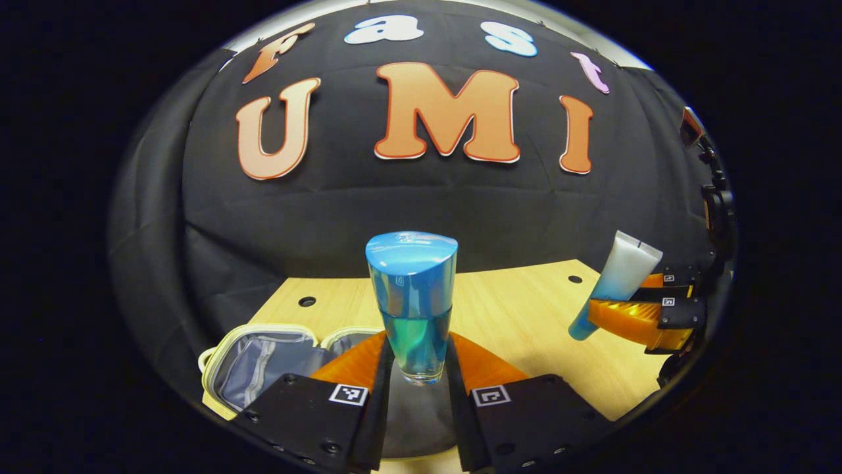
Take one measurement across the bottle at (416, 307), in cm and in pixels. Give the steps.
Physical size ≈ 3.4 cm
Opposite edges: (377, 304), (450, 311)
Apparent size = √((450 − 377)² + (311 − 304)²) = 73 px
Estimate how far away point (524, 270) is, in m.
0.691
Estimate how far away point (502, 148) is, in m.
0.502
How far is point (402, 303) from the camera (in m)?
0.086
